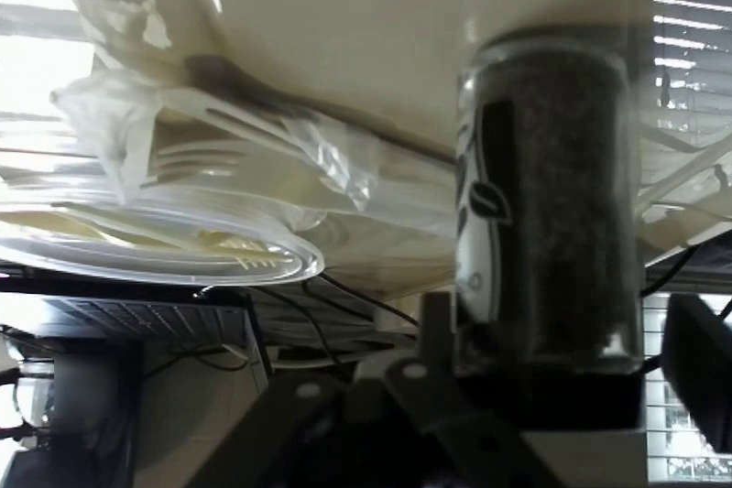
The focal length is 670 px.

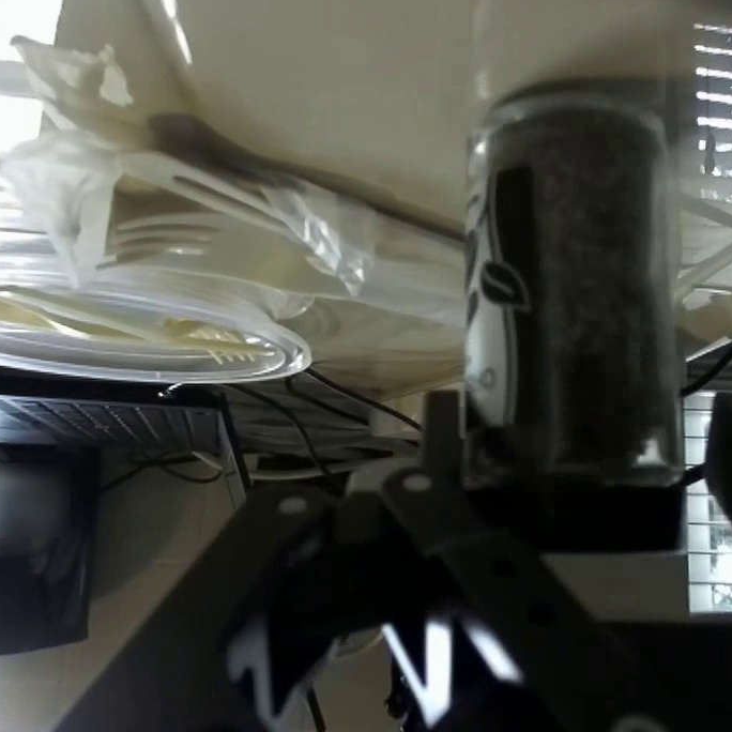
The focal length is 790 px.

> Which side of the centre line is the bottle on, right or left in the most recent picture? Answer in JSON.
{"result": "right"}
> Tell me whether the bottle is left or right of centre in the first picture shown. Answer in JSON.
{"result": "right"}
